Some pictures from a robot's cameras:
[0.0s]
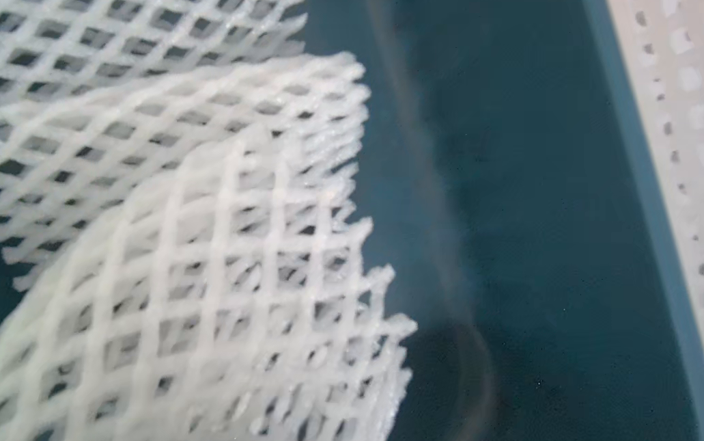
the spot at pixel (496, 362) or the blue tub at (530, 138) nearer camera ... The blue tub at (530, 138)
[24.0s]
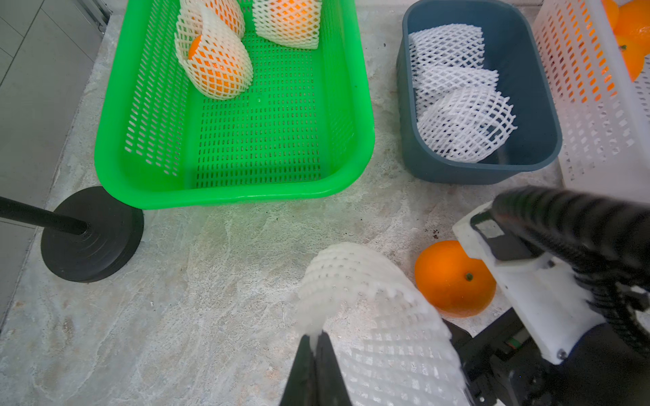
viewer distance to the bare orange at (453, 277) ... 0.226 m
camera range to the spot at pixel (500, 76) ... 0.323 m
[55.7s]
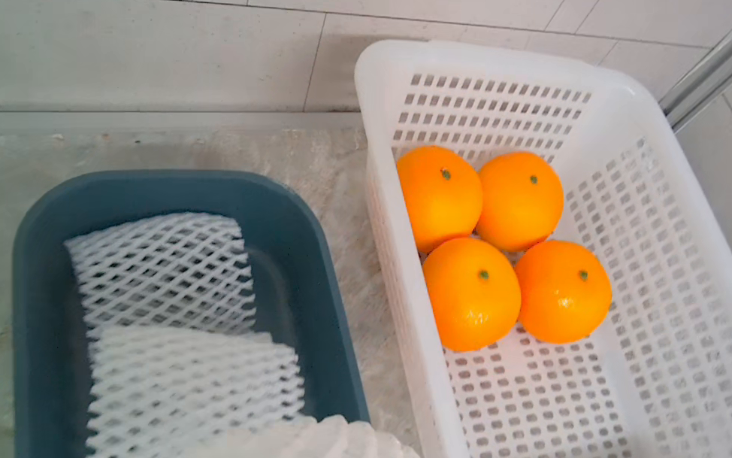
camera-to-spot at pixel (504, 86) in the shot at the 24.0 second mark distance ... 0.315 m
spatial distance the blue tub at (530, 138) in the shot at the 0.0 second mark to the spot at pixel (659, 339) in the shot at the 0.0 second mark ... 0.049 m
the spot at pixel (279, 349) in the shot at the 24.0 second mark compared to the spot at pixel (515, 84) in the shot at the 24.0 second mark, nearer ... The spot at pixel (279, 349) in the shot at the 24.0 second mark
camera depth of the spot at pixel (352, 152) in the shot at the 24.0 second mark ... 0.216 m
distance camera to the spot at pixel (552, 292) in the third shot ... 0.344 m
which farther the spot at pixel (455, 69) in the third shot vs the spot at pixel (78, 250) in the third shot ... The spot at pixel (455, 69) in the third shot
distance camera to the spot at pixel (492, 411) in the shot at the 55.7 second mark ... 0.347 m
